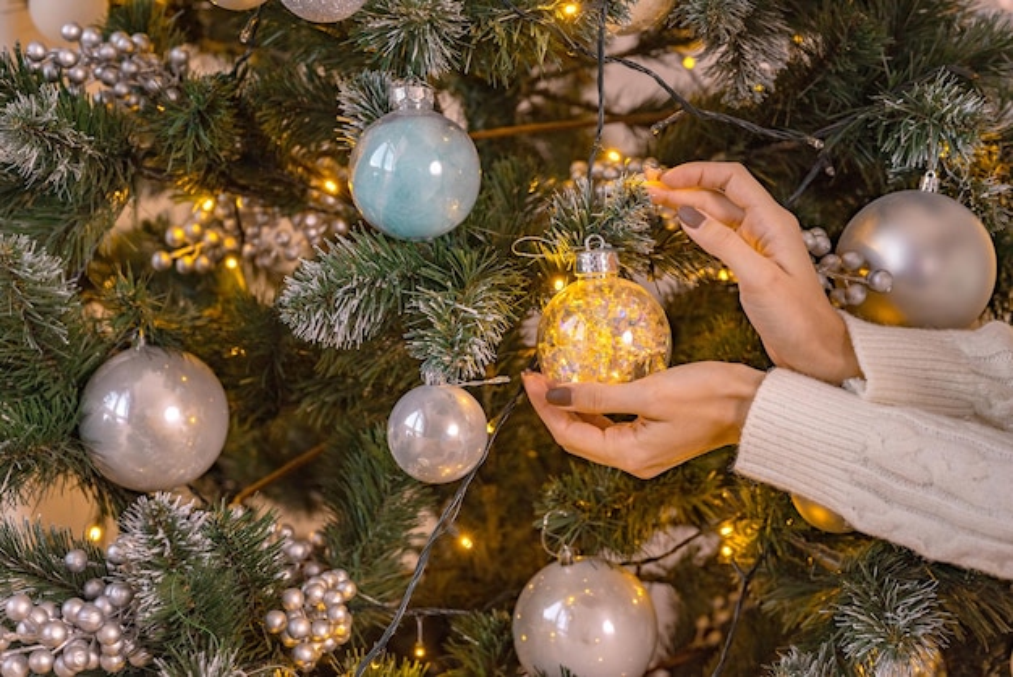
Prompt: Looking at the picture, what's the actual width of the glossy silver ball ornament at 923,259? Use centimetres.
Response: It's about 10.0 cm across.

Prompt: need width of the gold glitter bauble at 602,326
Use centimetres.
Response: My estimate is 7.5 cm.

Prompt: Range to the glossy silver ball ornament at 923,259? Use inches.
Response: About 38.9 in.

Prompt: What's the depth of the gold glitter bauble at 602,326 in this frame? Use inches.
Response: I'd estimate 35.2 in.

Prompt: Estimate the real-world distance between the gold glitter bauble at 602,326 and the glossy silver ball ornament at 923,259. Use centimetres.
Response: It comes to 23.2 cm.

